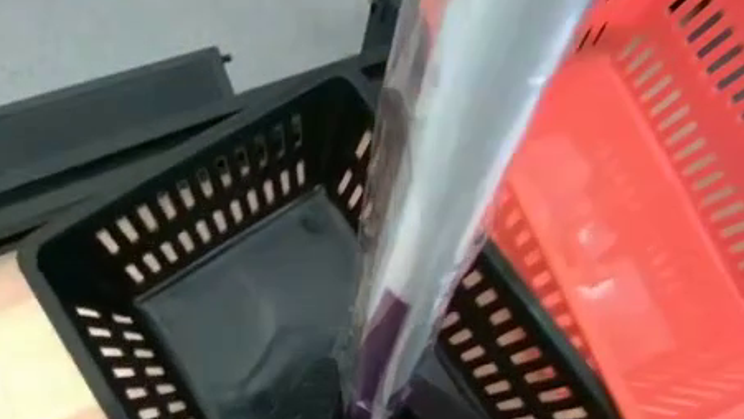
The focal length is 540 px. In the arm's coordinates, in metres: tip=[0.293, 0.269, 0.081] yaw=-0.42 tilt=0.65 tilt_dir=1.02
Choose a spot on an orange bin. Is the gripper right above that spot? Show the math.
Orange bin: pixel (662, 218)
Spot straight below the gripper: (312, 405)
Gap right in the picture: about 0.140 m
Gap up in the picture: about 0.074 m
Picture right, in the arm's axes = (cos(yaw), sin(yaw)) = (cos(-0.42), sin(-0.42)) = (0.913, -0.408)
Picture up, in the arm's axes = (-sin(yaw), cos(yaw)) = (0.408, 0.913)
Move = gap right * picture right + gap up * picture up = 0.140 * (0.913, -0.408) + 0.074 * (0.408, 0.913) = (0.158, 0.010) m
Target = tip + move = (0.293, 0.269) + (0.158, 0.010) = (0.451, 0.279) m
Distance to move = sqrt(0.158^2 + 0.010^2) = 0.158 m
Lined up (within 0.02 m)? 0.158 >= 0.02, so no
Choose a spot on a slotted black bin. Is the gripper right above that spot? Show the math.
Slotted black bin: pixel (193, 276)
Spot straight below the gripper: (312, 405)
Gap right in the picture: about -0.043 m
Gap up in the picture: about 0.045 m
Picture right, in the arm's axes = (cos(yaw), sin(yaw)) = (cos(-0.42), sin(-0.42)) = (0.913, -0.408)
Picture up, in the arm's axes = (-sin(yaw), cos(yaw)) = (0.408, 0.913)
Move = gap right * picture right + gap up * picture up = -0.043 * (0.913, -0.408) + 0.045 * (0.408, 0.913) = (-0.021, 0.059) m
Target = tip + move = (0.293, 0.269) + (-0.021, 0.059) = (0.272, 0.328) m
Distance to move = sqrt((-0.021)^2 + 0.059^2) = 0.063 m
Lined up (within 0.02 m)? 0.063 >= 0.02, so no
